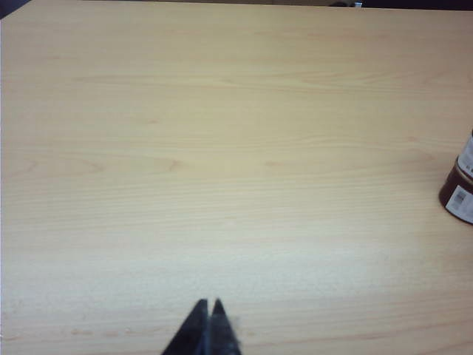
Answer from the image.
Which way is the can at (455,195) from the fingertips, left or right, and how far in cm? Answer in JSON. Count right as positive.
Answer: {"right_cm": 18.1}
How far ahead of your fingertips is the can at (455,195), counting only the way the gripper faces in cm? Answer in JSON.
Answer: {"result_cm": 17.0}
